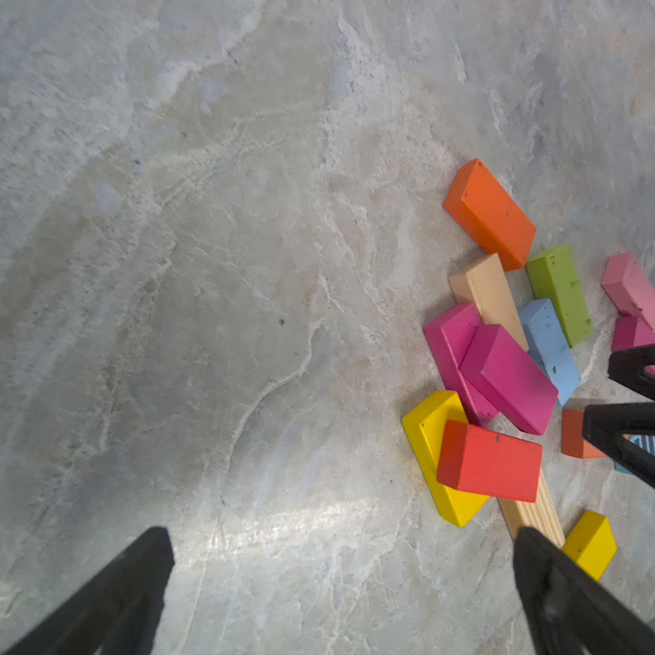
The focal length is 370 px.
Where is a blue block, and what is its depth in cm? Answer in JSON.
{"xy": [546, 337], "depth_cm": 23.2}
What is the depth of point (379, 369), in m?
0.187
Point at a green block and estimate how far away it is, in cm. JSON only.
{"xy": [549, 269], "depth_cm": 23.8}
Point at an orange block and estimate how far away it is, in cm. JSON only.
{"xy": [480, 206], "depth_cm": 20.7}
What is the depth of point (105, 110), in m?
0.135
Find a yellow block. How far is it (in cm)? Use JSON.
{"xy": [589, 547], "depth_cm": 24.8}
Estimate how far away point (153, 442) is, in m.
0.138
